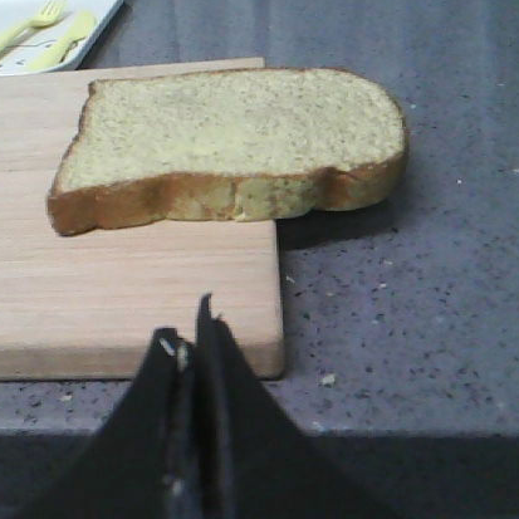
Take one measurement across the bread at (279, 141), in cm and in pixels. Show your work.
Real size ≈ 13.9 cm
Opposite edges: (63, 158), (406, 132)
Apparent size = √((406 - 63)² + (158 - 132)²) = 344 px
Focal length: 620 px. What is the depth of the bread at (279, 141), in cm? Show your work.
Distance = focal length · real size / apparent size = 620 · 13.9 / 344 = 25.1 cm
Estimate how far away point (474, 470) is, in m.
0.17
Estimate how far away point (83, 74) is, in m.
0.39
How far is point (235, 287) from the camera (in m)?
0.20
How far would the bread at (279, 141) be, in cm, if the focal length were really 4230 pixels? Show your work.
Distance = focal length · real size / apparent size = 4230 · 13.9 / 344 = 170.9 cm
